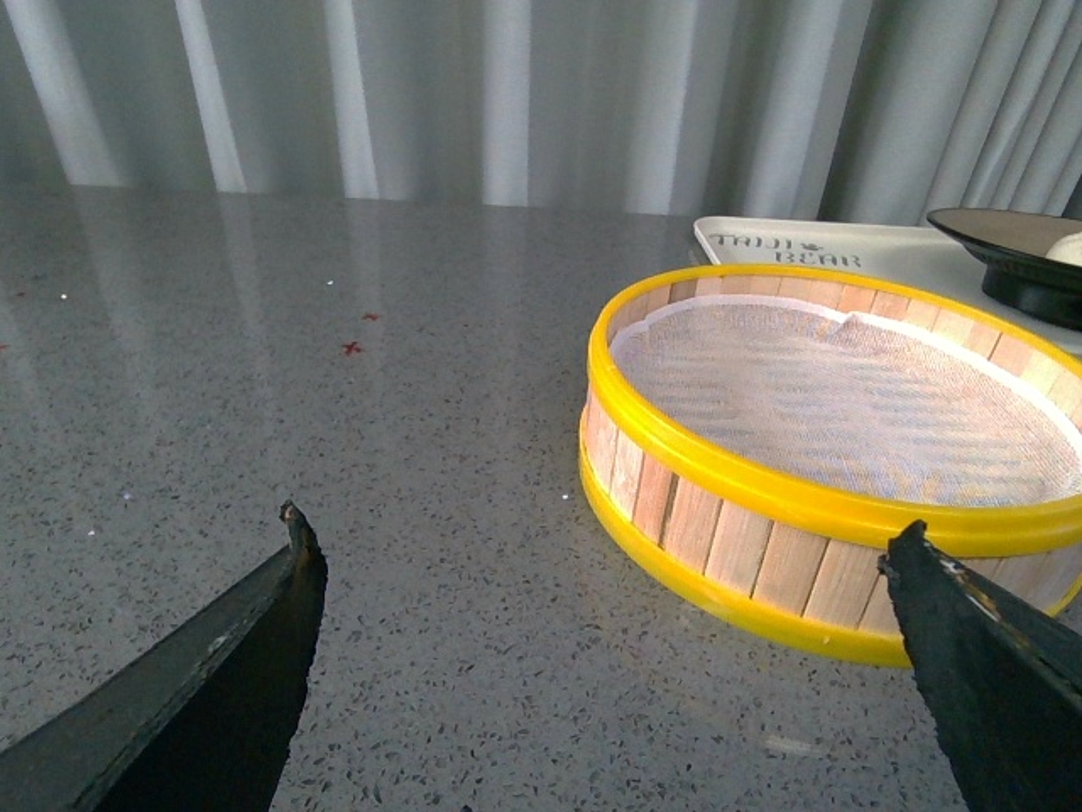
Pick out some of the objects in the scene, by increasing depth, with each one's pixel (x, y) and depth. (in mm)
yellow rimmed wooden basket: [780, 555], 221 mm
white tray: [922, 257], 645 mm

